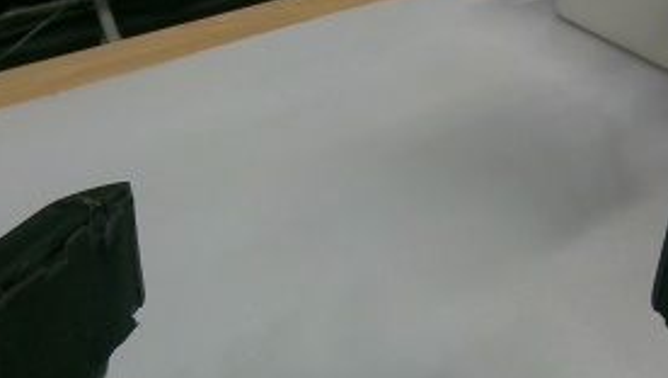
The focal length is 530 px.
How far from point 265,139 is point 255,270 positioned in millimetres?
101

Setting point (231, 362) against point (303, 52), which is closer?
point (231, 362)

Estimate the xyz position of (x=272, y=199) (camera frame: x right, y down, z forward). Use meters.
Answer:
(-0.033, 0.006, 0.282)

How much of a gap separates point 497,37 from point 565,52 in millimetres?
52

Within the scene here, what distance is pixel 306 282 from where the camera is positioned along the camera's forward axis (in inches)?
9.50

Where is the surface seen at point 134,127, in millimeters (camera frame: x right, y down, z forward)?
(-126, -39, 334)

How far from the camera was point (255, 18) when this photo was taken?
488 mm

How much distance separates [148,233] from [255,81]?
148 millimetres

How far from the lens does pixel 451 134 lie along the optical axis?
319 mm

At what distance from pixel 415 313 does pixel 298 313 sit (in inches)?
1.98

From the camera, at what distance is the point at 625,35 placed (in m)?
0.377

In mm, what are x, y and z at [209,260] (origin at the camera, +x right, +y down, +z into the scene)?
(-59, 34, 253)

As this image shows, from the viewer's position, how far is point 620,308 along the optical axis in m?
0.225

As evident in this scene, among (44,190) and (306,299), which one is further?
(44,190)

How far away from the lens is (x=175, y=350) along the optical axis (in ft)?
0.716

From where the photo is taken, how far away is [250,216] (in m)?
0.274

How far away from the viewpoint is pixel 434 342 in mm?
216

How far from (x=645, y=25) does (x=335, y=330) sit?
1.026 ft

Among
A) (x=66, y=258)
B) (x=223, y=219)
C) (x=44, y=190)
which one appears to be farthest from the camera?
(x=44, y=190)

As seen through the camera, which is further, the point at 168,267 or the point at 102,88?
the point at 102,88

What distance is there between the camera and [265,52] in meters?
0.402

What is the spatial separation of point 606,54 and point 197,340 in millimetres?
348

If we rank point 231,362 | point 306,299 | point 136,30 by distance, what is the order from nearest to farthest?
point 231,362 < point 306,299 < point 136,30
